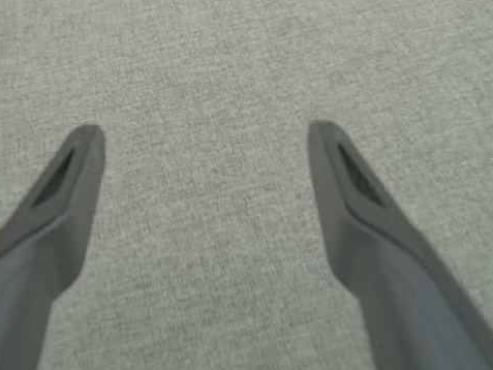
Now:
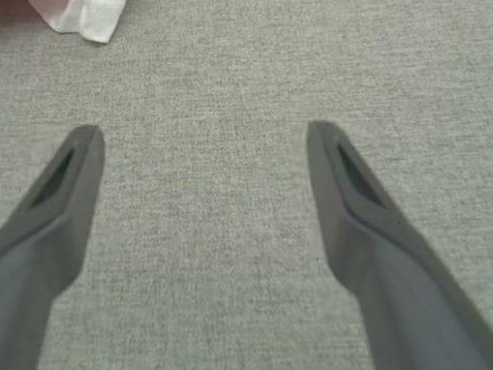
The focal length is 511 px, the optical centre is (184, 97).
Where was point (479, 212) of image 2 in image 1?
[227, 177]
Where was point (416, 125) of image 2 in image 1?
[177, 110]
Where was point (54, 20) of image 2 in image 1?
out of view
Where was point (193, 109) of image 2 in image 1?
out of view
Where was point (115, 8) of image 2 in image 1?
out of view
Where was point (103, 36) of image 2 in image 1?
out of view
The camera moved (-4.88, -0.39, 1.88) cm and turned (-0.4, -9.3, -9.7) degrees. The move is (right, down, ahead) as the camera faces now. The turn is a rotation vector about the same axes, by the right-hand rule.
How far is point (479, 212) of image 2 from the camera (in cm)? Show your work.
Same point in image 1: (227, 177)
Lens distortion: small
Without the rotation = (227, 177) rotated by (0.4, 9.3, 9.7) degrees = (298, 189)
Shift in x = 298 − 479 = -181 px
Pixels from centre = 298 − 184 = 114 px
Depth = (focal length × move right − pixels from centre × move ahead) / shift = (511 × (-4.88) − 114 × 1.88) / (-181) = (-2493.68 − 214.32) / (-181) = -2708 / (-181) = 15.0 cm
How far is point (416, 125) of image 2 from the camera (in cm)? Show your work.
Same point in image 1: (177, 110)
Lens distortion: small
Without the rotation = (177, 110) rotated by (0.4, 9.3, 9.7) degrees = (258, 112)
Shift in x = 258 − 416 = -158 px
Pixels from centre = 258 − 184 = 74 px
Depth = (focal length × move right − pixels from centre × move ahead) / shift = (511 × (-4.88) − 74 × 1.88) / (-158) = (-2493.68 − 139.12) / (-158) = -2632.8 / (-158) = 16.7 cm
